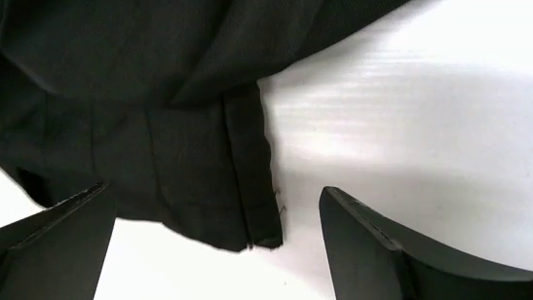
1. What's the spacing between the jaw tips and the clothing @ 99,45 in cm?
8.2cm.
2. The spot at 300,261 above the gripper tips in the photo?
No.
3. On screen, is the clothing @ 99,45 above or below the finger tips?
Above.
